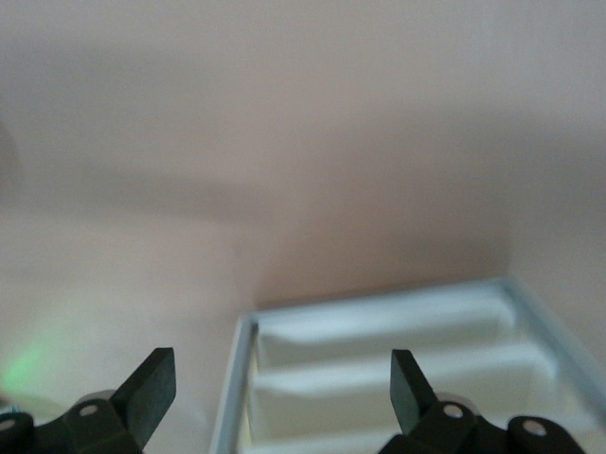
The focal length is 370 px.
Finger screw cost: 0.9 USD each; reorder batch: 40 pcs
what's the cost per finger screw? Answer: Each finger screw costs 0.9 USD.
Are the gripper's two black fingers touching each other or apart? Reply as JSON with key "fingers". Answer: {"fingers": "apart"}
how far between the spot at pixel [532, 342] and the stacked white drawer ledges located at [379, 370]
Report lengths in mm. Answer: 137 mm
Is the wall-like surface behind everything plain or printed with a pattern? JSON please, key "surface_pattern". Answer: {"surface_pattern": "plain"}
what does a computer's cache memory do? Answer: It keeps frequently used data close to the processor so it can be accessed faster than from main memory.
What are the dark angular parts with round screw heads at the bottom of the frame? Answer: They are the black fingers of the robot's gripper.
